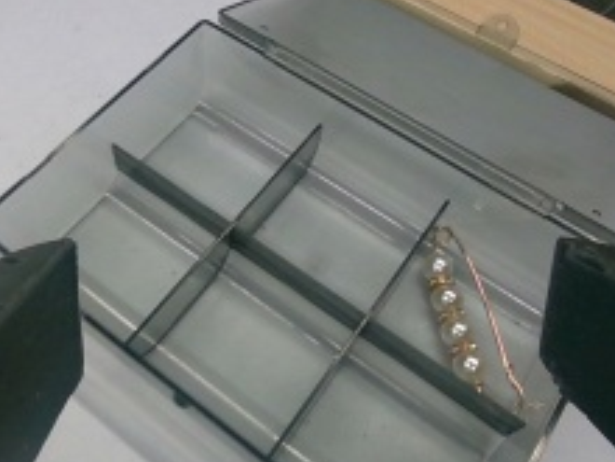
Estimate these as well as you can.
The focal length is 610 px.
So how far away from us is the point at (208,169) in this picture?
Approximately 260 mm.

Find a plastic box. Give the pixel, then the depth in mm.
(280,278), 237 mm

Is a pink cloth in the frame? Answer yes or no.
no

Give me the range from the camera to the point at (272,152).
The camera is 267 mm from the point at (272,152).

